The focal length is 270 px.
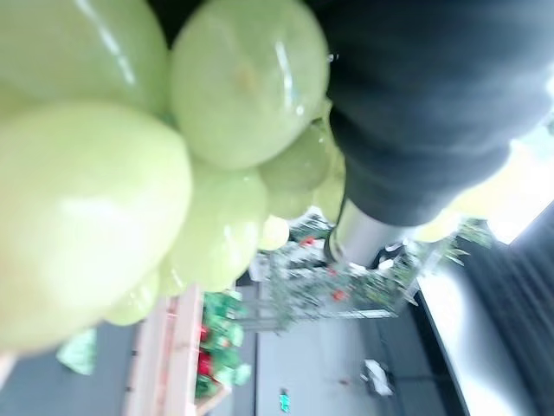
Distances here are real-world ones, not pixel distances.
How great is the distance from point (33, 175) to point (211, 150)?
34 mm

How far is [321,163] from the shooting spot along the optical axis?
0.090 meters

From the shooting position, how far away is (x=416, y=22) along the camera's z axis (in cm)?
4.5

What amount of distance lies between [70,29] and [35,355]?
0.552 meters

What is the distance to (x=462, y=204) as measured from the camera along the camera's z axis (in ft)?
0.282

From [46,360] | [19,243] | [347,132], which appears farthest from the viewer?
[46,360]

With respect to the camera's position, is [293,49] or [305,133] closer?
[293,49]

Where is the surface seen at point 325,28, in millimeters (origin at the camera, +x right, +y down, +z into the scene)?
(9, -40, 56)

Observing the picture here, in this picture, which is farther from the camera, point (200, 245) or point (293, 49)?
point (200, 245)

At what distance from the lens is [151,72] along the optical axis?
6.2 cm

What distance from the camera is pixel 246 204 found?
7.8 centimetres

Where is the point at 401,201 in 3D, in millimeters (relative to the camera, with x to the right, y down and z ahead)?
(31, -6, 72)

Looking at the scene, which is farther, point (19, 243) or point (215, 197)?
point (215, 197)

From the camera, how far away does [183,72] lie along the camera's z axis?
6.0 cm

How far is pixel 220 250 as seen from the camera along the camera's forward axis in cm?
7.8

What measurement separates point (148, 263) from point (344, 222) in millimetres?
63

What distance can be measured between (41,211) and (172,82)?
1.55 inches

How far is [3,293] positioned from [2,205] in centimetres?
1.4

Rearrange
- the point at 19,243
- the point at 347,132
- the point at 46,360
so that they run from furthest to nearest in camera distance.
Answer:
1. the point at 46,360
2. the point at 347,132
3. the point at 19,243

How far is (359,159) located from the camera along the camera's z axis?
68 mm

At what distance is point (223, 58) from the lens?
5.6 cm

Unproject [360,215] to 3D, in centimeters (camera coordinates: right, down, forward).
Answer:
(2.4, -0.3, 8.4)

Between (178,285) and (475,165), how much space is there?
0.090 m
